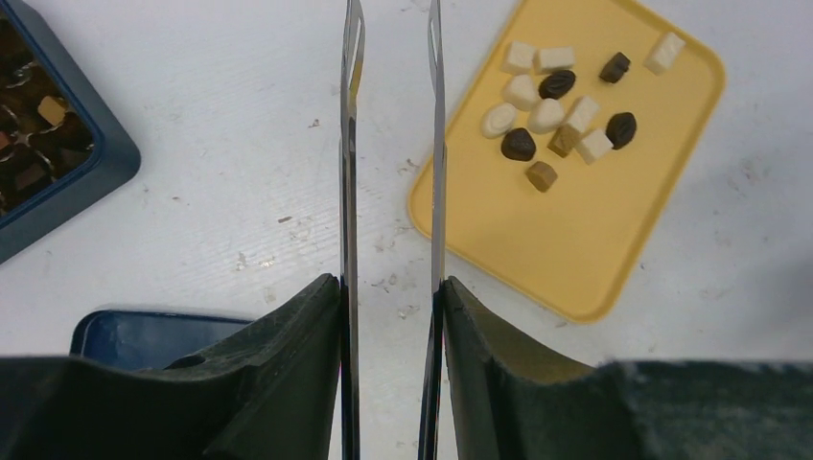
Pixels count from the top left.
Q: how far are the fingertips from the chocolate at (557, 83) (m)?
0.325 metres

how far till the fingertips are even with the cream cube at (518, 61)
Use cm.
28.9 centimetres

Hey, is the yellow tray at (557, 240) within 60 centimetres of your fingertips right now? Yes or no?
yes

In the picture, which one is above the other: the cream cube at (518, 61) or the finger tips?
the cream cube at (518, 61)

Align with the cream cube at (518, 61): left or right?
right

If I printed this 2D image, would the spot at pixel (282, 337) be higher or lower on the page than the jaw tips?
lower

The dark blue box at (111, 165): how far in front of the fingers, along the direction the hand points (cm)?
16.6 centimetres

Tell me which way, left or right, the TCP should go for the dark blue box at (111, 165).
left

